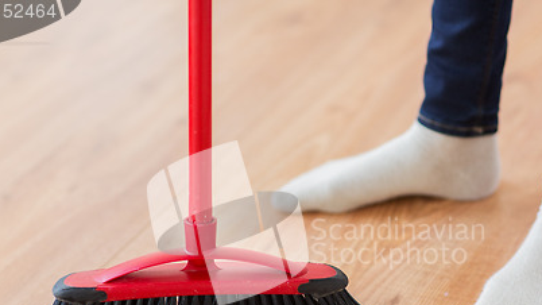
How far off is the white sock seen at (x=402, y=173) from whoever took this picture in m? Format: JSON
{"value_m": 1.58}
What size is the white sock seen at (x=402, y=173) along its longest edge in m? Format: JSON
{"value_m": 0.25}
